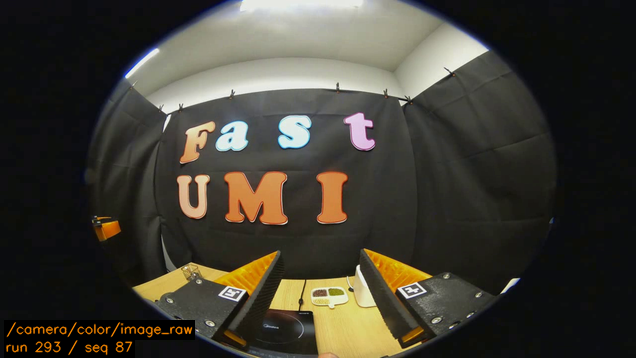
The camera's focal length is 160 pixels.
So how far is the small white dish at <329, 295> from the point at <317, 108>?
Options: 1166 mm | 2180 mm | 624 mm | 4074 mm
1166 mm
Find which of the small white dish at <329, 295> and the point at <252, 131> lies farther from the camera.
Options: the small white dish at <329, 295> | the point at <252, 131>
the point at <252, 131>
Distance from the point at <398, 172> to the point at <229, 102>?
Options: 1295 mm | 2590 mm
1295 mm
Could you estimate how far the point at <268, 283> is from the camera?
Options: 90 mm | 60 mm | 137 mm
90 mm
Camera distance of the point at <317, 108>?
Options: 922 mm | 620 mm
922 mm
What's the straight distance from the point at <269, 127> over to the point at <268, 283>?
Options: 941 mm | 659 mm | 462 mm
941 mm
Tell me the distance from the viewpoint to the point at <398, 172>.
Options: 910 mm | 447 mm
910 mm
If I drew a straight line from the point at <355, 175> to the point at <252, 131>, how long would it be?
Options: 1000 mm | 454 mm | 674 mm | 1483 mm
674 mm
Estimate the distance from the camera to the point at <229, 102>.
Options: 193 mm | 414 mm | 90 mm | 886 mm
886 mm
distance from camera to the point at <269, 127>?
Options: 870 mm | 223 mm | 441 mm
870 mm
